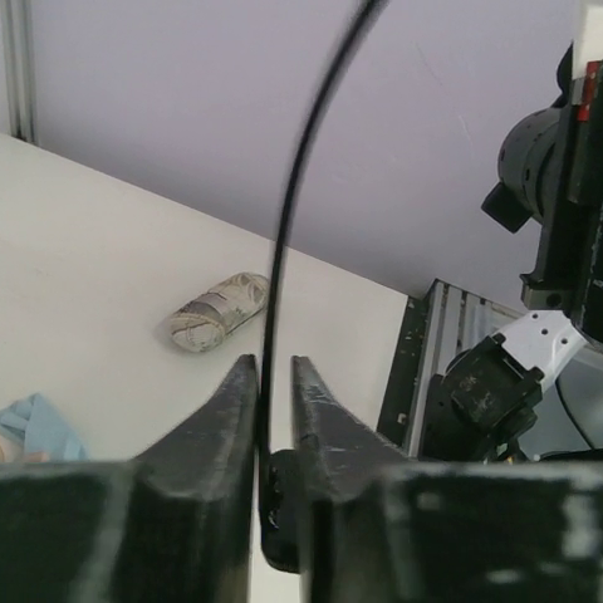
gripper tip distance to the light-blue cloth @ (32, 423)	42 cm
